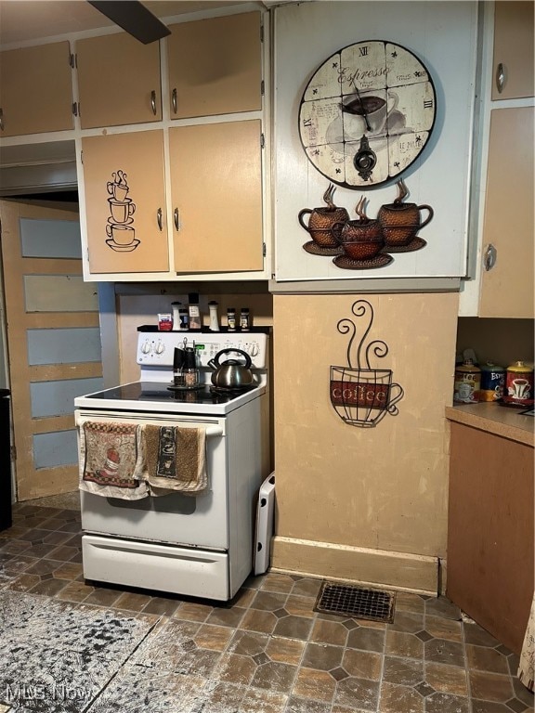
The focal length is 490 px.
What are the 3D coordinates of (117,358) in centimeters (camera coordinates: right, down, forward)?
(-92, 1, 298)

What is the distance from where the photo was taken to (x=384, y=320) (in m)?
2.14

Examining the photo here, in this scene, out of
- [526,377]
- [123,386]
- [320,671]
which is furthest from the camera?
[123,386]

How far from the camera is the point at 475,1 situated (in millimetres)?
1864

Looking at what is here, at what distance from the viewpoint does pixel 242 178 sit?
2.26m

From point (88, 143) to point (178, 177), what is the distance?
53 centimetres

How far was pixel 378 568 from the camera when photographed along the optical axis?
2229 mm

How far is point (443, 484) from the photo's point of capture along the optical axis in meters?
2.14

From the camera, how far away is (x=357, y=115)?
80.7 inches

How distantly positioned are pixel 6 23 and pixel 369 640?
3140 mm

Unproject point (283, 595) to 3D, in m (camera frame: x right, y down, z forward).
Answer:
(0.07, 1.07, 2.18)

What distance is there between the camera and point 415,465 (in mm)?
2162

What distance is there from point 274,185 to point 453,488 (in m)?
1.55

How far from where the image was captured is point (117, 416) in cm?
213

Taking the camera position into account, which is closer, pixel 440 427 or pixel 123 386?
pixel 440 427

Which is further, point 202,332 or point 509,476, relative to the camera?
point 202,332

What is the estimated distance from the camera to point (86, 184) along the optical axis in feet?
8.20

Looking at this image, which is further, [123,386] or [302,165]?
[123,386]

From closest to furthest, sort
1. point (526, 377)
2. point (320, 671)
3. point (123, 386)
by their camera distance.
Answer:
point (320, 671) < point (526, 377) < point (123, 386)

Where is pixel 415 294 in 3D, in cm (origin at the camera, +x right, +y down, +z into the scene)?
(63, -26, 209)

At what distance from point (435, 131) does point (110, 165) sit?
5.04 ft

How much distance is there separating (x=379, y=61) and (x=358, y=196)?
1.73 feet

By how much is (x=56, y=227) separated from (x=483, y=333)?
2.70m
